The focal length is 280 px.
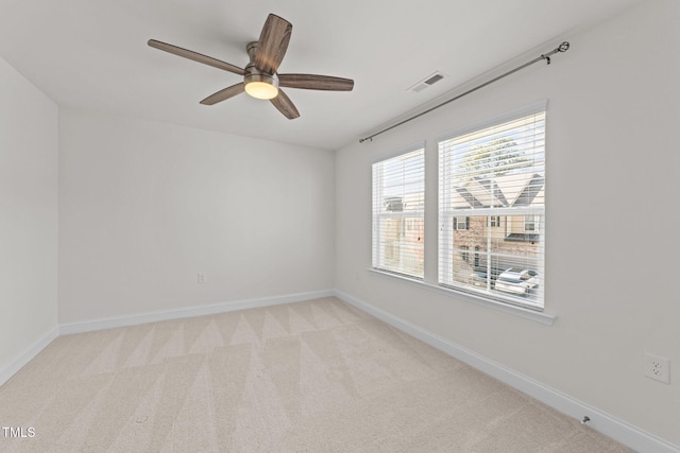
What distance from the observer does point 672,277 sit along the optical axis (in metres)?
1.44

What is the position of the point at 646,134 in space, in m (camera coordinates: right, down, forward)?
(1.68, -0.51, 1.53)

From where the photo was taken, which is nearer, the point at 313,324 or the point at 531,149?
the point at 531,149

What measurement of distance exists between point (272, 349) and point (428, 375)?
1466mm

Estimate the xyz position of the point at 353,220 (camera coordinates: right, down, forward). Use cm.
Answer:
(21, -10, 432)

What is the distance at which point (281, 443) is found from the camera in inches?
62.0

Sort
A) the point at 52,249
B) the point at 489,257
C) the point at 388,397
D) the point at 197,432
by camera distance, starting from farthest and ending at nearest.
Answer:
the point at 52,249 → the point at 489,257 → the point at 388,397 → the point at 197,432

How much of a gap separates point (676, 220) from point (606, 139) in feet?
1.85

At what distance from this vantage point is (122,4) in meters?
1.60

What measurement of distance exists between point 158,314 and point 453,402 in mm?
3448

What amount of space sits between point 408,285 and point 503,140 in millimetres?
1740

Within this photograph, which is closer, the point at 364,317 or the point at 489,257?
the point at 489,257

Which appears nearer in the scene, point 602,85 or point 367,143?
point 602,85

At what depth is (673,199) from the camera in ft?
4.72

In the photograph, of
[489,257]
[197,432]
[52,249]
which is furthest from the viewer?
[52,249]

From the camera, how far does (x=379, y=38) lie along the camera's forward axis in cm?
188

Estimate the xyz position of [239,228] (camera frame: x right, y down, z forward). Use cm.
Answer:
(-145, 3, 403)

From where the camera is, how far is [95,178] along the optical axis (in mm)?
3203

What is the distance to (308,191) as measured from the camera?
4.55 meters

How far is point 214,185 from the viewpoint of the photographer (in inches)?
151

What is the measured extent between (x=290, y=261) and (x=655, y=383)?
12.6 ft

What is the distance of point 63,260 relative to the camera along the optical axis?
10.1 ft

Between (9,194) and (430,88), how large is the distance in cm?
367
